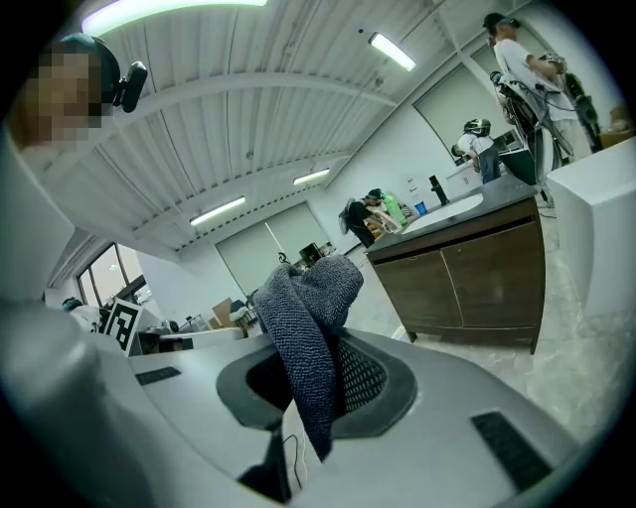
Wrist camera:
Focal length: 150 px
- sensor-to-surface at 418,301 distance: 2.3 ft
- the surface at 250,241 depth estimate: 14.4 ft
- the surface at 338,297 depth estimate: 0.3 ft
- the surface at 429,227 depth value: 1.7 ft
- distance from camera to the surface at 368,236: 8.8 ft
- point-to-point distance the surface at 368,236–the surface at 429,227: 7.3 ft
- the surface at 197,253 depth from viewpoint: 11.9 ft
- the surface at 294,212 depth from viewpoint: 16.6 ft
